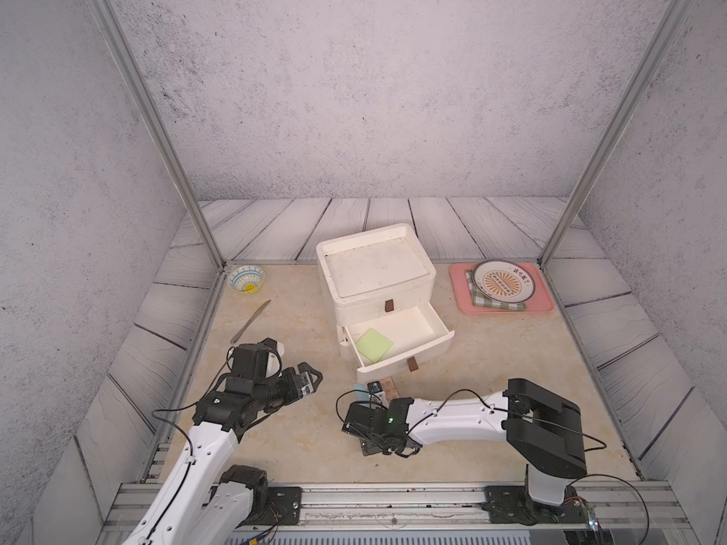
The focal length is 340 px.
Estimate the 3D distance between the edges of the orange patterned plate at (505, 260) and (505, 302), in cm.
16.6
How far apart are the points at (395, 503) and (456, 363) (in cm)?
39.2
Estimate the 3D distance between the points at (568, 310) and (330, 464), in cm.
90.1
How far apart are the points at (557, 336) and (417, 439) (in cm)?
68.4
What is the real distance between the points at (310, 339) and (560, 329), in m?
0.766
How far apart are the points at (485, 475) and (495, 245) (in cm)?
75.8
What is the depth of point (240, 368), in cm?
60.1
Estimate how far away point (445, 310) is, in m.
1.099
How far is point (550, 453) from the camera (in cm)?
43.6
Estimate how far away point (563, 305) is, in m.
1.166
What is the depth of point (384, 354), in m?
0.900
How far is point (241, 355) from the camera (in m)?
0.605
